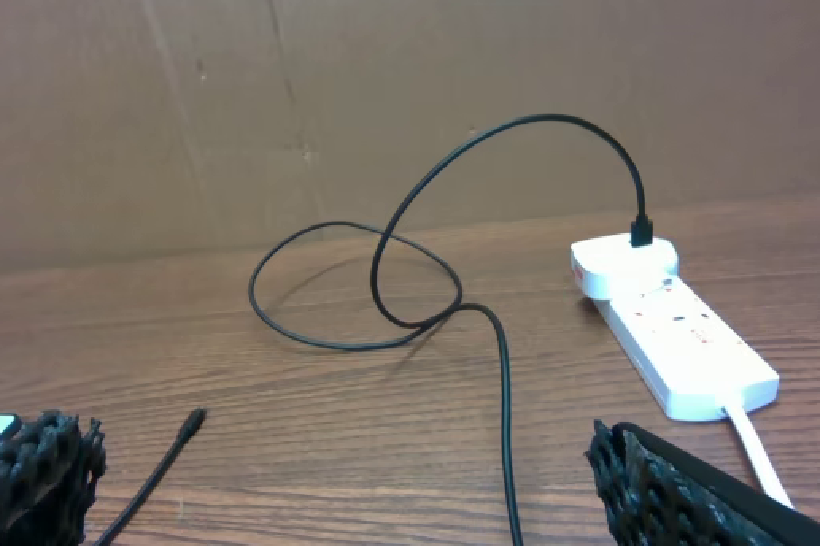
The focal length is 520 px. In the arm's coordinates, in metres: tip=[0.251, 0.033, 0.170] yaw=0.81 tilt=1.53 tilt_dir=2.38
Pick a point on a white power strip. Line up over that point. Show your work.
White power strip: pixel (711, 378)
Spot straight below the gripper: below the image
Gap right in the image ≈ 0.185 m
Gap up in the image ≈ 0.169 m
Image right, in the arm's axes = (cos(yaw), sin(yaw)) = (cos(0.81), sin(0.81)) = (0.689, 0.724)
Image up, in the arm's axes = (-sin(yaw), cos(yaw)) = (-0.724, 0.689)
Move = gap right × image right + gap up × image up = 0.185 × (0.689, 0.724) + 0.169 × (-0.724, 0.689) = (0.005, 0.250) m
Target = tip + move = (0.251, 0.033) + (0.005, 0.250) = (0.256, 0.283) m
Length of the move = √(0.005² + 0.250²) = 0.250 m
Already lined up (within 0.02 m)? 0.250 ≥ 0.02, so no
